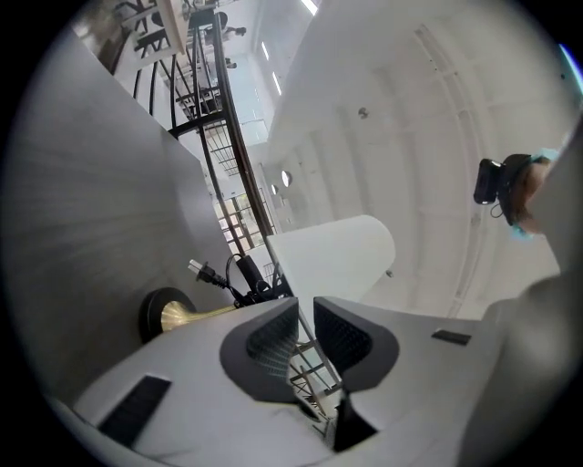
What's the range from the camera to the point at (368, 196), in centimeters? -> It's roughly 329.4cm from the lens.
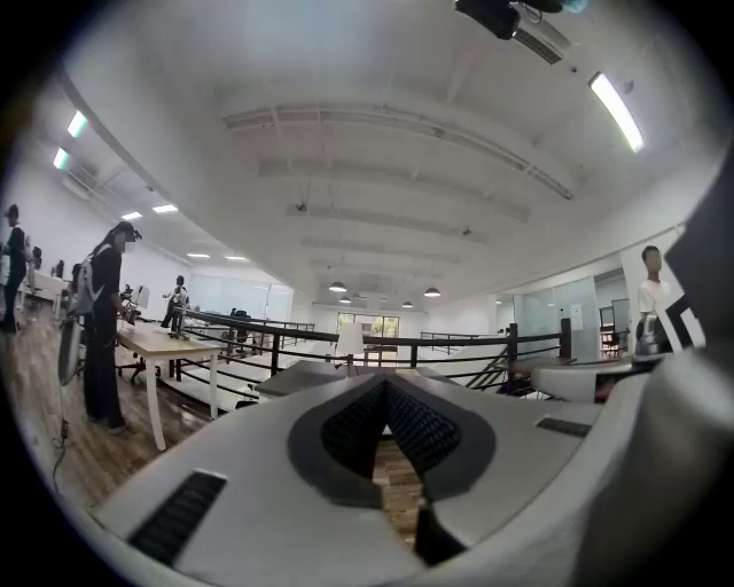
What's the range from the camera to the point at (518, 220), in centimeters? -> It's roughly 311.8cm from the lens.
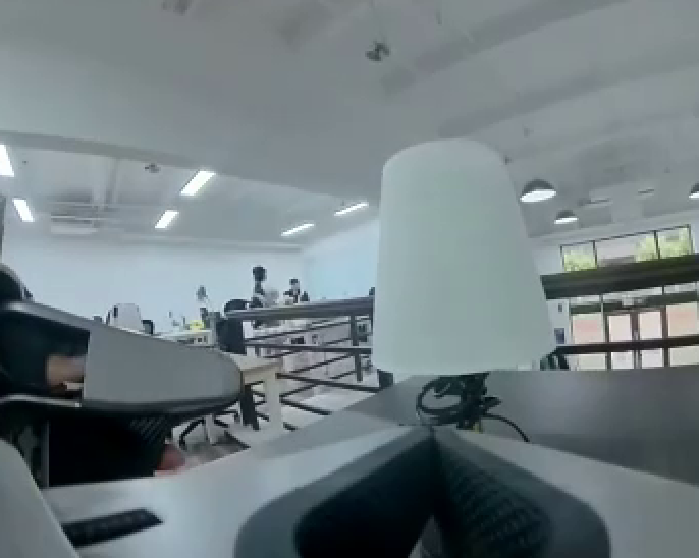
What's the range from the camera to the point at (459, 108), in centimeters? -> It's roughly 388.0cm from the lens.
